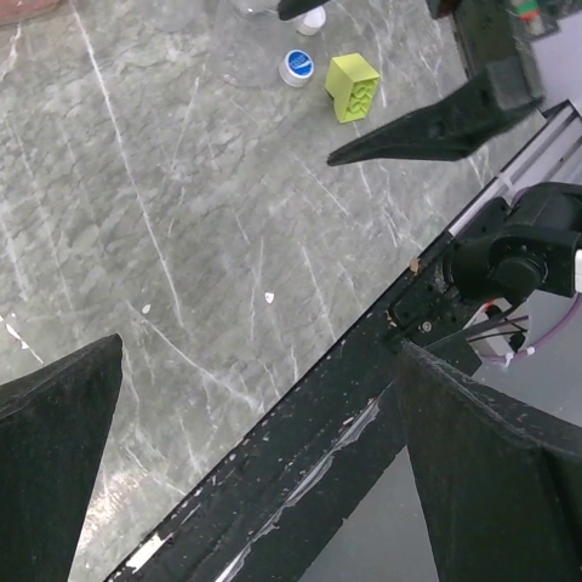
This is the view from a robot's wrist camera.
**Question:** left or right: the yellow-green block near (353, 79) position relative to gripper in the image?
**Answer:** right

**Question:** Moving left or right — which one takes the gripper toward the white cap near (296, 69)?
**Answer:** right

